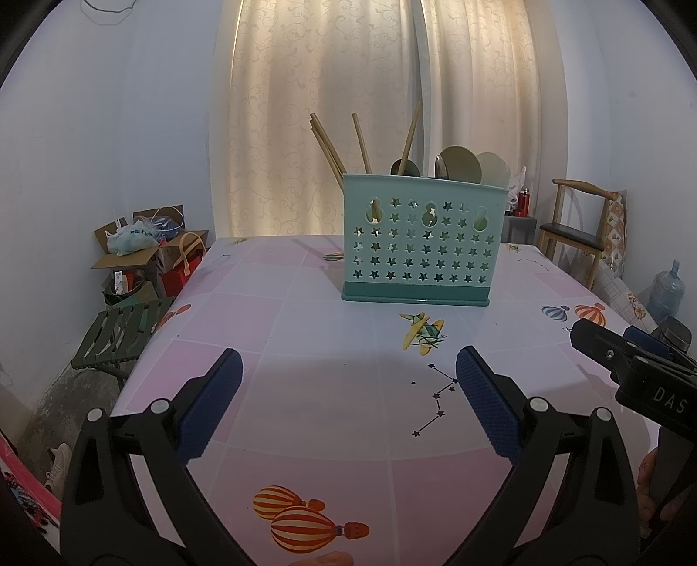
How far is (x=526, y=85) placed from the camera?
3.998 feet

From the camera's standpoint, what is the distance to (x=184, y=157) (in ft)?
3.47

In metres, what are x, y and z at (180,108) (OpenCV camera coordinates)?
(-0.857, -0.863, 0.950)

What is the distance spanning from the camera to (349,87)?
3.915 feet

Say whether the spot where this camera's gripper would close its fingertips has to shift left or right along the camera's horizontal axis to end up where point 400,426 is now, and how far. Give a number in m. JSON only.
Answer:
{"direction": "right", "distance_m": 0.033}

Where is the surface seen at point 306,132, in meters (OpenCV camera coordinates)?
(-0.232, -0.783, 1.272)

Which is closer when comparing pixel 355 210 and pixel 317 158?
pixel 355 210

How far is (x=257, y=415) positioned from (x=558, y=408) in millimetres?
231

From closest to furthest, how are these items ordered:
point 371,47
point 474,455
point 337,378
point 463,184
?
point 474,455 → point 337,378 → point 463,184 → point 371,47

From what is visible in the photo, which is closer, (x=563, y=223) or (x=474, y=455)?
(x=474, y=455)

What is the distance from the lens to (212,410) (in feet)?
0.23

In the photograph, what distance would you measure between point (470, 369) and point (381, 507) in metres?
0.09

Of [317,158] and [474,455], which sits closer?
[474,455]

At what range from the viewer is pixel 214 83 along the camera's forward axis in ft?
3.13

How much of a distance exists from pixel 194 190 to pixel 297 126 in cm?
62.9

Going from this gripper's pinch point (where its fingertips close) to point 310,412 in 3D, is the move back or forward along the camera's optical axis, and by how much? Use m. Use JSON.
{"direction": "forward", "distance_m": 0.038}

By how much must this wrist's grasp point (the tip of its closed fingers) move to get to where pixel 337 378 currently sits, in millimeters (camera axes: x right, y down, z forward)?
(-10, 42, 70)

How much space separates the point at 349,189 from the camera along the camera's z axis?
0.27m

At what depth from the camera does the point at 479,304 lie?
29.9 centimetres

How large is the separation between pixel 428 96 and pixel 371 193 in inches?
55.73

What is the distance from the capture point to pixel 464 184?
24.8 cm

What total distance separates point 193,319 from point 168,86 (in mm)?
1436

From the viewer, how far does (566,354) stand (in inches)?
8.04

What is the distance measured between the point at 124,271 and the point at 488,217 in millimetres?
1255

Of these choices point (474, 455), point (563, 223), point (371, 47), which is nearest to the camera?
point (474, 455)

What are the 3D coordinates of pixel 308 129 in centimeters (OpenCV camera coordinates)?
(-22.3, -79.9, 126.6)

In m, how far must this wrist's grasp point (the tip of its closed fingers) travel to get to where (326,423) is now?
0.07
